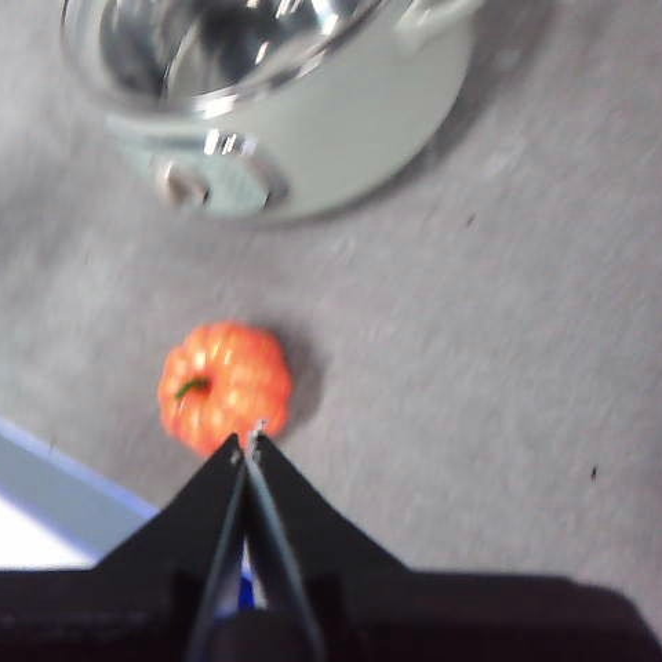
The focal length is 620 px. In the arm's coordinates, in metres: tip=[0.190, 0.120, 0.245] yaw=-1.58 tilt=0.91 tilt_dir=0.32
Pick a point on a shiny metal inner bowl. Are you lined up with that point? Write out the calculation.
Shiny metal inner bowl: pixel (160, 54)
Spot straight below the gripper: (408, 569)
Error right in the picture ≈ -0.135 m
Error up in the picture ≈ 0.361 m
Picture right, in the arm's axes = (cos(yaw), sin(yaw)) = (cos(-1.58), sin(-1.58)) = (-0.009, -1.000)
Picture up, in the arm's axes = (-sin(yaw), cos(yaw)) = (1.000, -0.009)
Move = error right × picture right + error up × picture up = -0.135 × (-0.009, -1.000) + 0.361 × (1.000, -0.009) = (0.362, 0.132) m
Goal = tip + move = (0.190, 0.120) + (0.362, 0.132) = (0.552, 0.252) m
Distance to move = √(0.362² + 0.132²) = 0.385 m
Lined up (within 0.02 m)? 0.385 ≥ 0.02, so no
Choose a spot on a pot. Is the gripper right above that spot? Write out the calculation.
Pot: pixel (268, 109)
Spot straight below the gripper: (408, 569)
Error right in the picture ≈ -0.030 m
Error up in the picture ≈ 0.212 m
Picture right, in the arm's axes = (cos(yaw), sin(yaw)) = (cos(-1.58), sin(-1.58)) = (-0.009, -1.000)
Picture up, in the arm's axes = (-sin(yaw), cos(yaw)) = (1.000, -0.009)
Move = error right × picture right + error up × picture up = -0.030 × (-0.009, -1.000) + 0.212 × (1.000, -0.009) = (0.212, 0.028) m
Goal = tip + move = (0.190, 0.120) + (0.212, 0.028) = (0.402, 0.148) m
Distance to move = √(0.212² + 0.028²) = 0.214 m
Lined up (within 0.02 m)? 0.214 ≥ 0.02, so no
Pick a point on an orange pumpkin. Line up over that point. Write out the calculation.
Orange pumpkin: pixel (225, 382)
Spot straight below the gripper: (408, 569)
Error right in the picture ≈ -0.089 m
Error up in the picture ≈ 0.100 m
Picture right, in the arm's axes = (cos(yaw), sin(yaw)) = (cos(-1.58), sin(-1.58)) = (-0.009, -1.000)
Picture up, in the arm's axes = (-sin(yaw), cos(yaw)) = (1.000, -0.009)
Move = error right × picture right + error up × picture up = -0.089 × (-0.009, -1.000) + 0.100 × (1.000, -0.009) = (0.101, 0.088) m
Goal = tip + move = (0.190, 0.120) + (0.101, 0.088) = (0.291, 0.208) m
Distance to move = √(0.101² + 0.088²) = 0.134 m
Lined up to begin with (within 0.02 m)? 0.134 ≥ 0.02, so no
